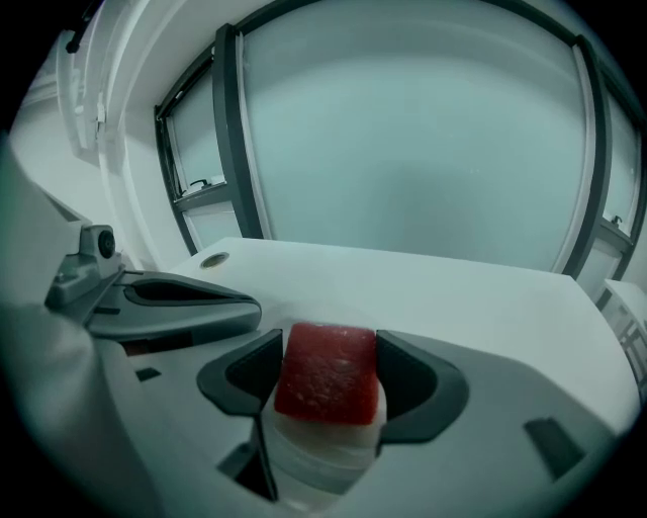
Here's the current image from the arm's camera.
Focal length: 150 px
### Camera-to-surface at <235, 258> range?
Maybe 30.3 cm.

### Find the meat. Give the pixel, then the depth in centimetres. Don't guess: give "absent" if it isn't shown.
<326, 382>, 7.6 cm

